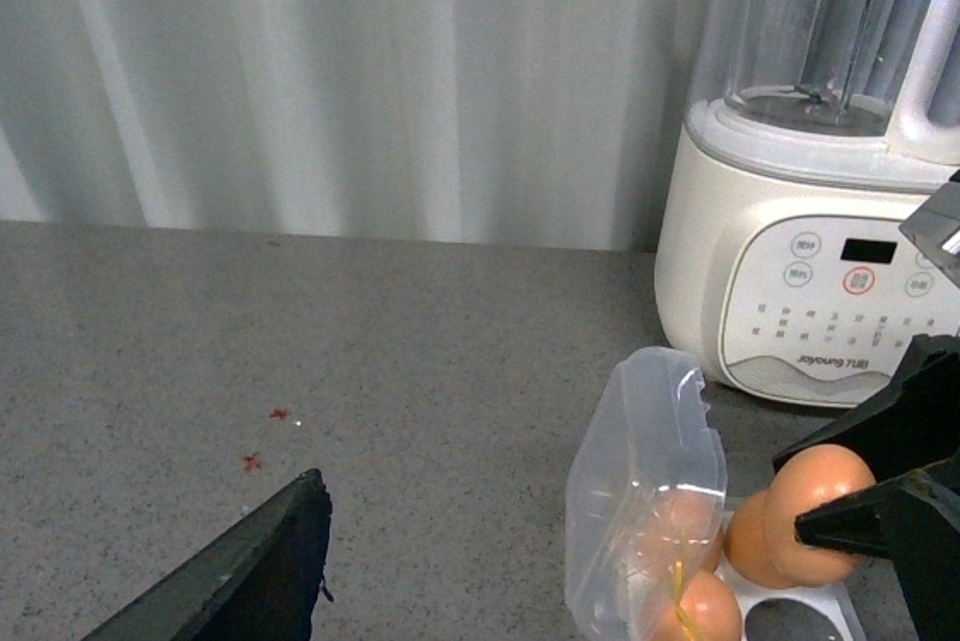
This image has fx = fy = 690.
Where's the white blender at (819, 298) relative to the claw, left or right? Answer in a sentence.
To line up with the white blender at (819, 298), the gripper must shift right.
